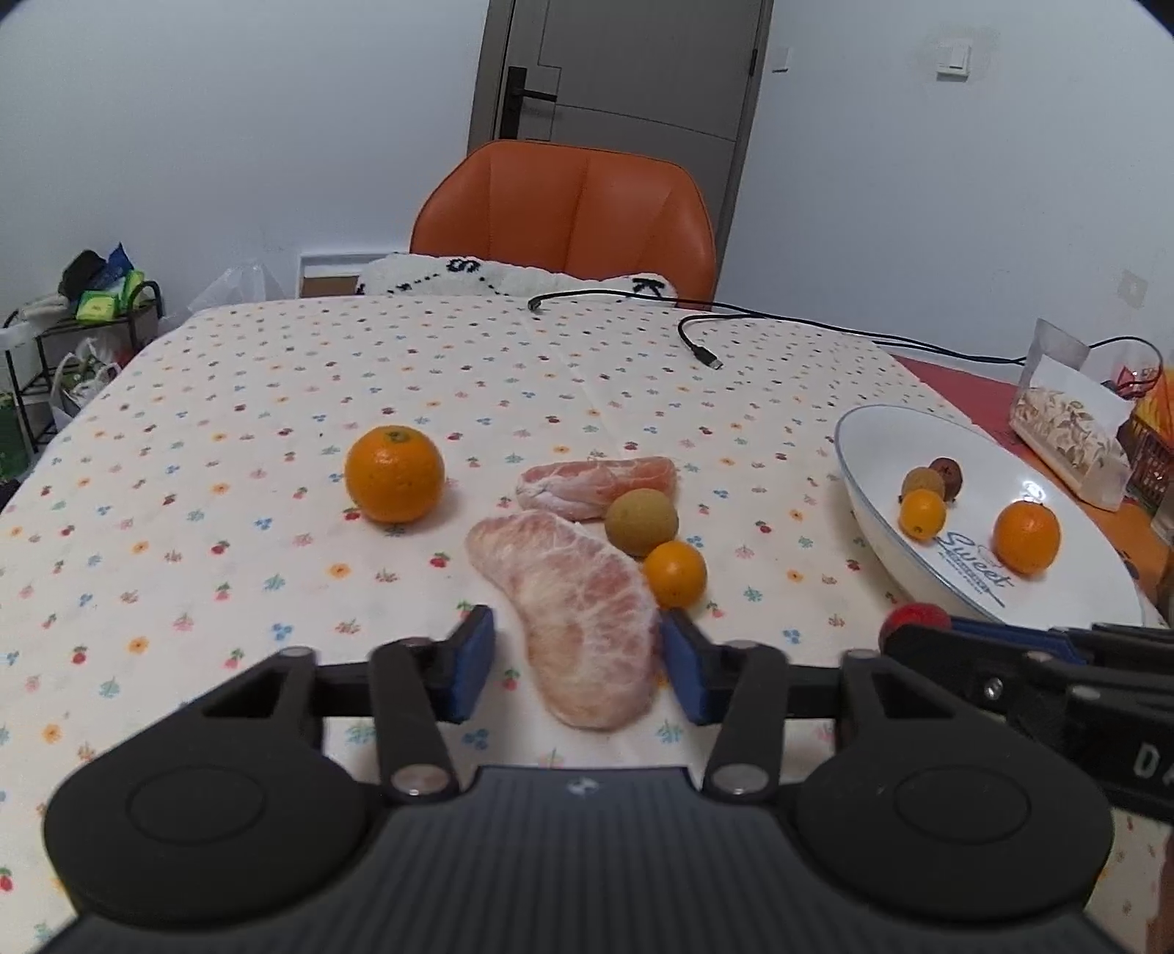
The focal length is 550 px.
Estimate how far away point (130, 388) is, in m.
0.258
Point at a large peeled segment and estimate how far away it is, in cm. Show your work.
Position in the image: (585, 604)
Edge pixels: (525, 637), (642, 576)
Size in the image = √((642 − 525)² + (637 − 576)²) = 132 px
Physical size ≈ 4.0 cm
Depth = focal length × physical size / size in the image = 550 × 4.0 / 132 = 16.7 cm
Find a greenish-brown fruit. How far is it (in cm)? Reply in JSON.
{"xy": [642, 521], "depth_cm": 19.9}
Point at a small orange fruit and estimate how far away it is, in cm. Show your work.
Position in the image: (393, 472)
Edge pixels: (394, 425), (394, 522)
Size in the image = 522 − 425 = 97 px
Physical size ≈ 3.6 cm
Depth = focal length × physical size / size in the image = 550 × 3.6 / 97 = 20.4 cm
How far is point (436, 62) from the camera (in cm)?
115.7
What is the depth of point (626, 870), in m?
0.044
